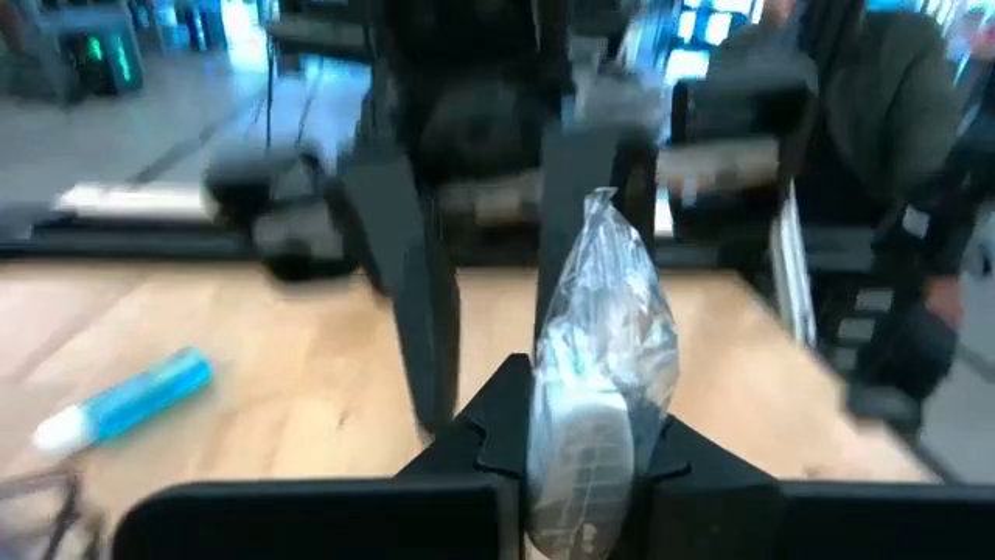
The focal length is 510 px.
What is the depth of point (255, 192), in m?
0.162
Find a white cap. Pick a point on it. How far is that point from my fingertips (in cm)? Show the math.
Where the fingertips would meet: at (548, 373), depth ~ 11.0 cm
White cap: at (64, 436), depth ~ 27.4 cm
Ahead = object depth - fingertip depth = 27.4 - 11.0 = 16.4 cm
Right of the fingertips ~ -25.0 cm
Down from the fingertips ~ 6.4 cm
Distance = sqrt(ahead**2 + right**2 + down**2) = sqrt(16.4**2 + (-25.0)**2 + 6.4**2) = 30.6 cm
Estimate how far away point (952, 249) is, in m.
0.550
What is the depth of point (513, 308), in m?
0.446
